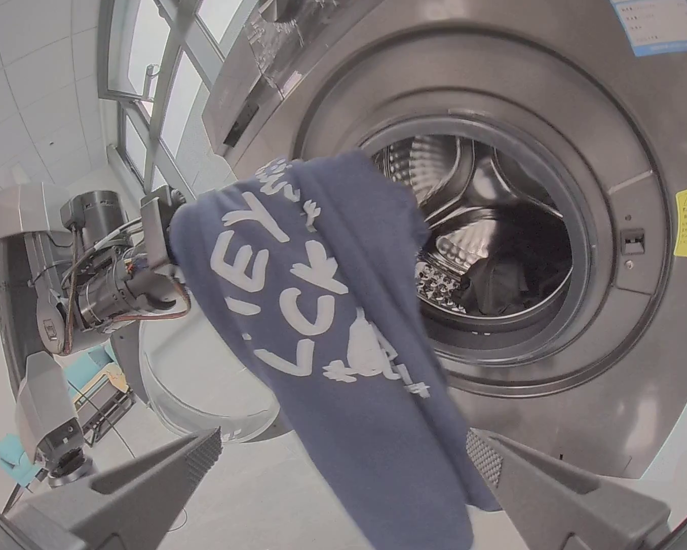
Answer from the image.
<question>So how far away from us is the surface at [388, 187] in this picture?</question>
<answer>Estimated at 0.168 m.</answer>
<question>Find the depth of the surface at [380, 148].</question>
<answer>It's 0.250 m away.</answer>
<question>Could you estimate how far the surface at [474, 108] is from the camera?</question>
<answer>Close to 0.182 m.</answer>
<question>What's the range from the camera to the surface at [149, 240]?</question>
<answer>The camera is 0.150 m from the surface at [149, 240].</answer>
